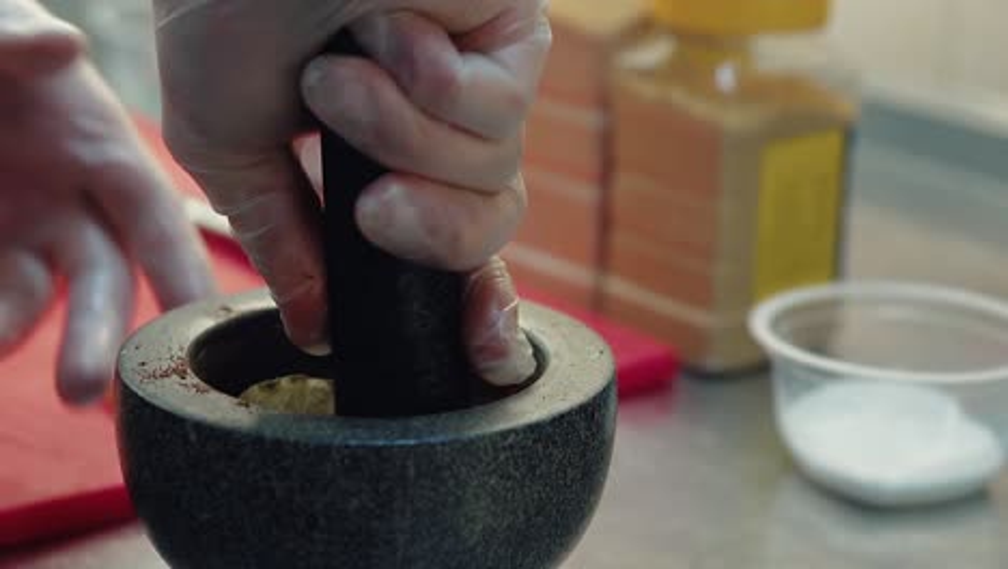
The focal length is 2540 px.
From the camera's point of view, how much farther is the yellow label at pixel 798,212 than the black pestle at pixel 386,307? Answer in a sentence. Taking the black pestle at pixel 386,307 as the reference, the yellow label at pixel 798,212 is farther away by 30.9cm.
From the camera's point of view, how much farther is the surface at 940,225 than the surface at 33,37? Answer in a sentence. Taking the surface at 33,37 as the reference, the surface at 940,225 is farther away by 24.6cm.
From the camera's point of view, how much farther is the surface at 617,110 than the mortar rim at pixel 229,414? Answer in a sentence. Taking the mortar rim at pixel 229,414 as the reference, the surface at 617,110 is farther away by 33.7cm.
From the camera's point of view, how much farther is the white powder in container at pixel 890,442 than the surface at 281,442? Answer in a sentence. Taking the surface at 281,442 as the reference, the white powder in container at pixel 890,442 is farther away by 22.3cm.
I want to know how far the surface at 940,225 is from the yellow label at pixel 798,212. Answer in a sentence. The real-world distance between the surface at 940,225 and the yellow label at pixel 798,212 is approximately 18.8cm.
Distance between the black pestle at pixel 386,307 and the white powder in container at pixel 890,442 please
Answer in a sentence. The distance separating the black pestle at pixel 386,307 and the white powder in container at pixel 890,442 is roughly 26.1cm.
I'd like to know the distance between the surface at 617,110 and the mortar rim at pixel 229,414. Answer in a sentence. The distance separating the surface at 617,110 and the mortar rim at pixel 229,414 is roughly 37.2cm.
